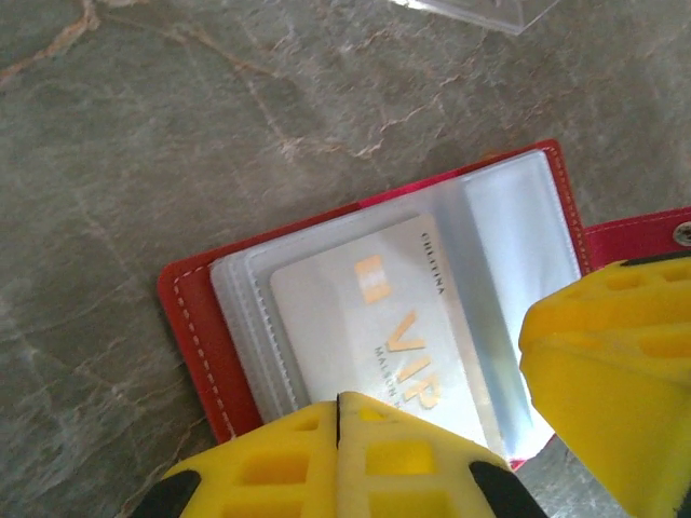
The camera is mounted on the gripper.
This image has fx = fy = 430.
Prompt: I'd like the distance from the camera to the spot at 272,477.
A: 70 mm
B: 115 mm
C: 43 mm
Response: A

Prompt: Now find how far the spot at 586,192 is from the spot at 561,359.
A: 130 mm
B: 66 mm
Response: A

Prompt: Range to the spot at 157,223?
A: 95 mm
B: 66 mm
C: 137 mm
Response: A

Prompt: What's the as-the-crow-flies distance from the spot at 687,272 to the spot at 187,331?
A: 250 mm
B: 127 mm
Response: B

Prompt: Is it the spot at 586,192 or the spot at 687,272 that's farther from the camera?
A: the spot at 687,272
B: the spot at 586,192
Response: B

Prompt: Let me know the depth of the spot at 561,359.
A: 95 mm
B: 171 mm
Response: A

Prompt: Quick check: how far is the spot at 572,216 from the spot at 272,477?
A: 231 mm
B: 105 mm
C: 156 mm
Response: C

Prompt: How far does the camera sit from the spot at 187,331?
A: 93 mm
B: 332 mm
C: 176 mm
D: 49 mm
Response: A

